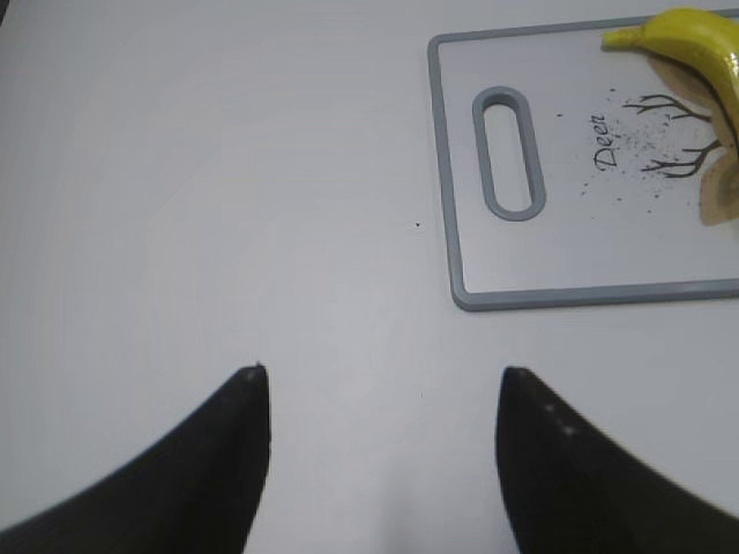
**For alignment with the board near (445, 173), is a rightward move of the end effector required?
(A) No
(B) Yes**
B

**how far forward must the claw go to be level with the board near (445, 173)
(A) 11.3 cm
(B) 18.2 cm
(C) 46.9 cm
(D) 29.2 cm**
D

